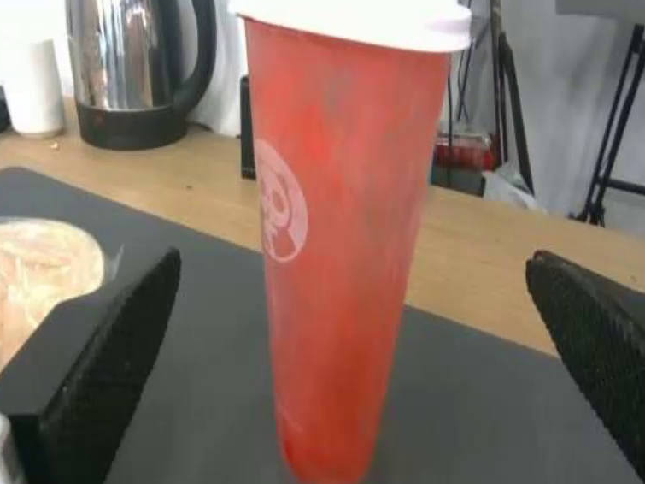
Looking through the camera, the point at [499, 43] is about 227.4 cm away.
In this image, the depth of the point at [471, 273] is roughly 40.4 cm.
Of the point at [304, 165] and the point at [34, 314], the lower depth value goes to the point at [304, 165].
